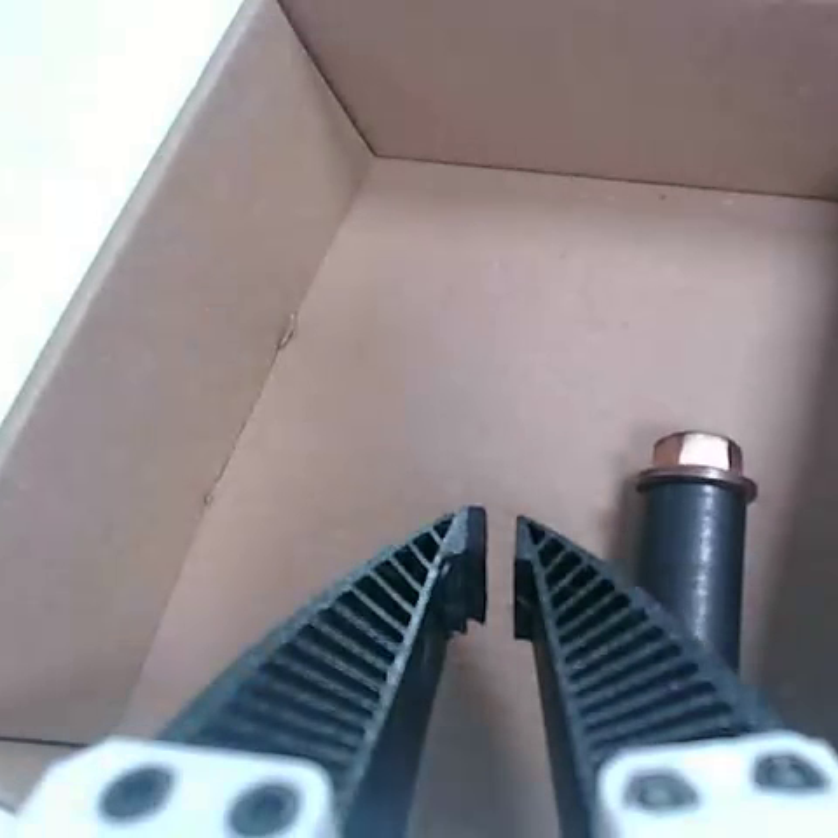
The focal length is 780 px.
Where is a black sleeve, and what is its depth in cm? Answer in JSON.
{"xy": [700, 596], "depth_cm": 14.2}
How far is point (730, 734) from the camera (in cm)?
8.4
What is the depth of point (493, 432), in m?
0.185
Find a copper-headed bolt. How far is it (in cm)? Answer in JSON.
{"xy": [695, 458], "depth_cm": 15.4}
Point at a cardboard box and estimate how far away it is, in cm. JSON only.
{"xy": [135, 386], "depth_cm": 16.3}
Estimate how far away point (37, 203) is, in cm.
23.6
